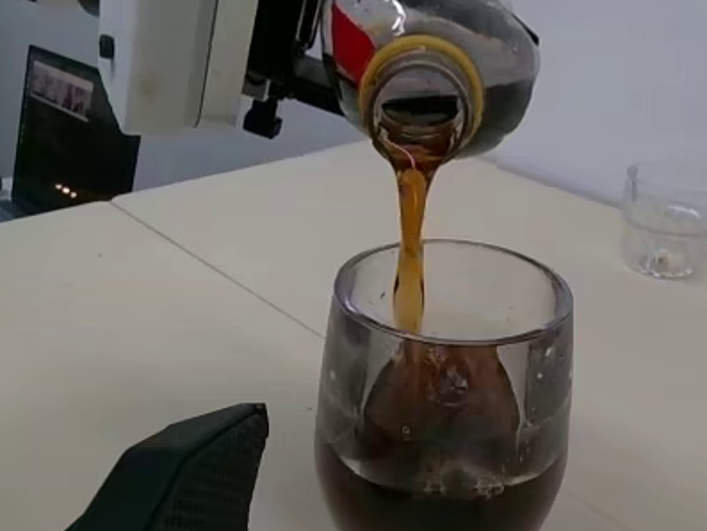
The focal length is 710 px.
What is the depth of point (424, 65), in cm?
14.5
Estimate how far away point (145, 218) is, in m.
0.65
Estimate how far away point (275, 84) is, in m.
0.22
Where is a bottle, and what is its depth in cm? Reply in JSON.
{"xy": [433, 65], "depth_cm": 14.6}
